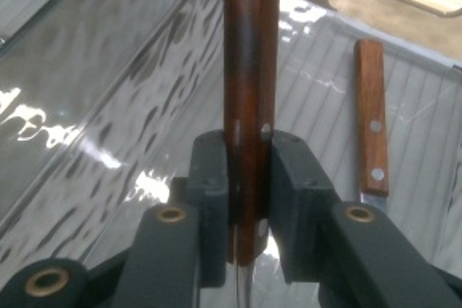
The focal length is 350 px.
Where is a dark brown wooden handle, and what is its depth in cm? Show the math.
Position in the image: (371, 130)
Edges: (357, 118), (384, 117)
Span in pixels = sqrt((384 - 357)^2 + (118 - 117)^2) = 27 px
Real span: about 1.5 cm
Distance = focal length * real span / span in pixels = 350 * 1.5 / 27 = 19.4 cm
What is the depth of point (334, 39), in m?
0.23
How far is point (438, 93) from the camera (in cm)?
21.2
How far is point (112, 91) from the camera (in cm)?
11.3
